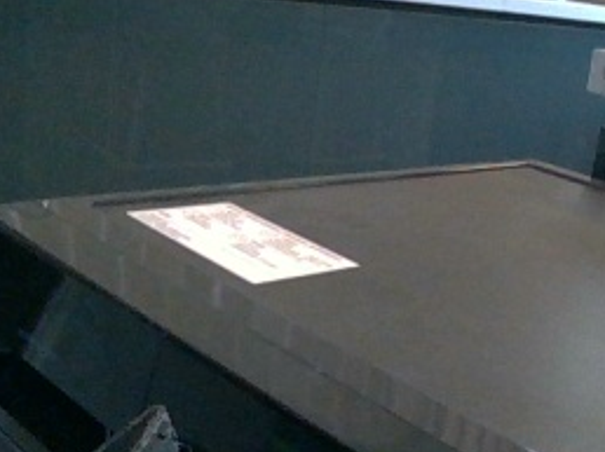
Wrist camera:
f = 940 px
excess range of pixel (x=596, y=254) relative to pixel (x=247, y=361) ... 24.2 cm
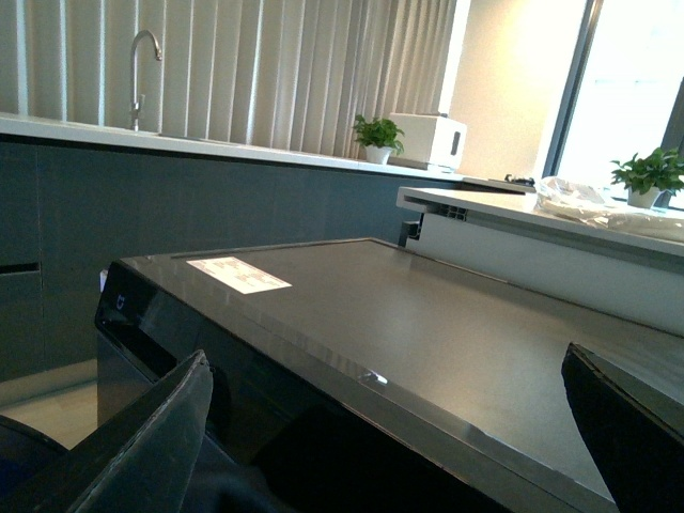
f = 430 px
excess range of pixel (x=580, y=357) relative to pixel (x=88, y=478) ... 3.1 cm
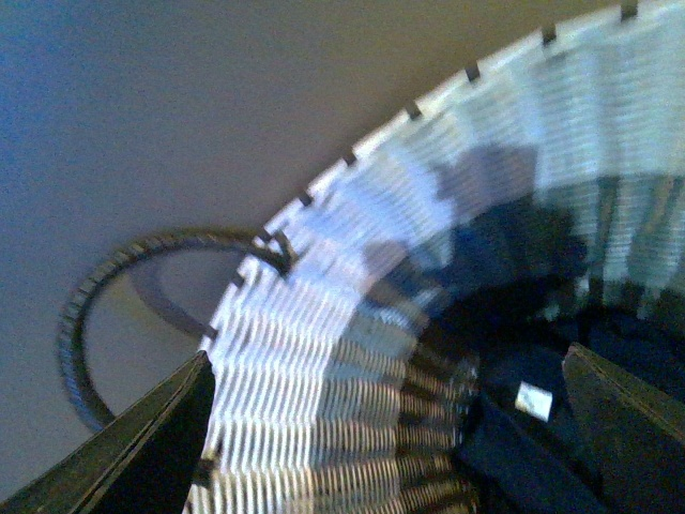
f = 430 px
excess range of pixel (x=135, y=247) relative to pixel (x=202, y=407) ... 14.7 cm
